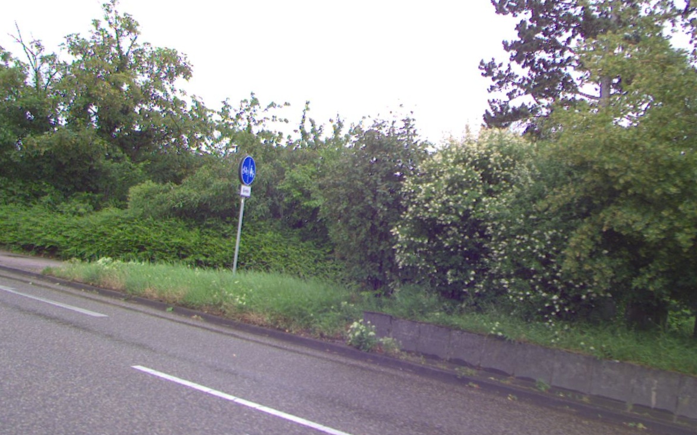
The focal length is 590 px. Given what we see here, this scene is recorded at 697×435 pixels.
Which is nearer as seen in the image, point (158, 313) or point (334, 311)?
point (334, 311)

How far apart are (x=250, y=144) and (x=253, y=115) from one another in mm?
975

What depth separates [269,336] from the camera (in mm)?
9742

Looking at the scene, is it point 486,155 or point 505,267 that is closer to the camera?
point 505,267

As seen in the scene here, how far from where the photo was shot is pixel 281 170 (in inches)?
815

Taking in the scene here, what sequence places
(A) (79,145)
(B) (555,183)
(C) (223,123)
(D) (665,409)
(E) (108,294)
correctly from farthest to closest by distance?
(C) (223,123)
(A) (79,145)
(E) (108,294)
(B) (555,183)
(D) (665,409)

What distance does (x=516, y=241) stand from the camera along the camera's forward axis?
8535mm

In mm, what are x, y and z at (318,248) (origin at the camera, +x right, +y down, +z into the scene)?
(-913, 932, 18004)

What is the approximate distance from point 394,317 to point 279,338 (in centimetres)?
195

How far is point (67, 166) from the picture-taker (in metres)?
21.3

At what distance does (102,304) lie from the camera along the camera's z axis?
10.8 m

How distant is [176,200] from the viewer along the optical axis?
18.1 metres

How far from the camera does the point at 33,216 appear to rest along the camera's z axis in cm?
1948

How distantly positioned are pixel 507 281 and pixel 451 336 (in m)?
1.16

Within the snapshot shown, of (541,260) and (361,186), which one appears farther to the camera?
(361,186)

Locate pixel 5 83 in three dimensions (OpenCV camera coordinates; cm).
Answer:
(-1187, -445, 2085)

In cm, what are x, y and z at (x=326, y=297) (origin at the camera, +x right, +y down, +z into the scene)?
(-40, 139, 1058)

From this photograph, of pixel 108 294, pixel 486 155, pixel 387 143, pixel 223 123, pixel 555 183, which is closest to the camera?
pixel 555 183

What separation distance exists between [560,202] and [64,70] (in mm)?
19026

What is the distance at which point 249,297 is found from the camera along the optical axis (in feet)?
35.3

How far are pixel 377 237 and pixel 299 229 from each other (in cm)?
837

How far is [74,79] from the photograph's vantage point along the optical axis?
925 inches

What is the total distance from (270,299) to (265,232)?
7.98 m
